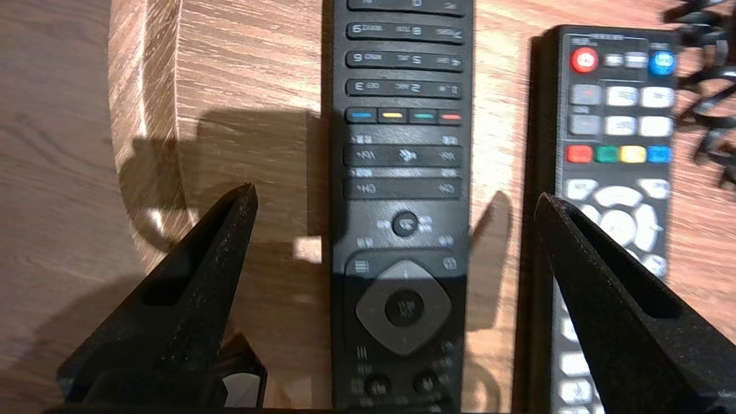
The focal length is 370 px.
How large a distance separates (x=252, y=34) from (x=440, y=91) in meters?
0.069

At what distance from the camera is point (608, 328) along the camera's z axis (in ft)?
0.264

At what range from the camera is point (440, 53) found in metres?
0.122

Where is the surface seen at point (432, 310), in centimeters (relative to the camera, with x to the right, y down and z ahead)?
(2.2, 3.4, 12.6)

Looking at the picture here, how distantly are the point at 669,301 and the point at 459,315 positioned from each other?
0.062m

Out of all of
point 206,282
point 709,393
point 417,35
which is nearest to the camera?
point 709,393

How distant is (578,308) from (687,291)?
125 millimetres

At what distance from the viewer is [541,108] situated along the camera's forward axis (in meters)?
0.141

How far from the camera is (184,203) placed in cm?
13.3

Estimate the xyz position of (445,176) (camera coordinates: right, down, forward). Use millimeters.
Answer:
(26, -11, 125)

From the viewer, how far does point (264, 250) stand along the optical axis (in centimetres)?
13.9

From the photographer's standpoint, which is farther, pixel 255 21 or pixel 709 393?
pixel 255 21

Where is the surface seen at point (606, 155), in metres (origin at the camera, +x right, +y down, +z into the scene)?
(0.085, -0.019, 0.132)

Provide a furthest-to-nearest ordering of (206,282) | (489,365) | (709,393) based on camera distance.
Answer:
(489,365), (206,282), (709,393)

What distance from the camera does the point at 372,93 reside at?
0.120 m

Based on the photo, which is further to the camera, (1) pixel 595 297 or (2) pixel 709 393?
(1) pixel 595 297

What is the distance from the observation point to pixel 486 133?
5.76 inches

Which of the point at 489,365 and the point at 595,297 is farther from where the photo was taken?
the point at 489,365

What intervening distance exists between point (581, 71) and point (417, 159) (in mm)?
67

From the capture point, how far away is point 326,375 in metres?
0.148

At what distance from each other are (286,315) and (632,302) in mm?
111

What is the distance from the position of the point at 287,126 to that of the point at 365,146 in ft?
0.112

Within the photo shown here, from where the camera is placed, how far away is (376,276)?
12.4 cm
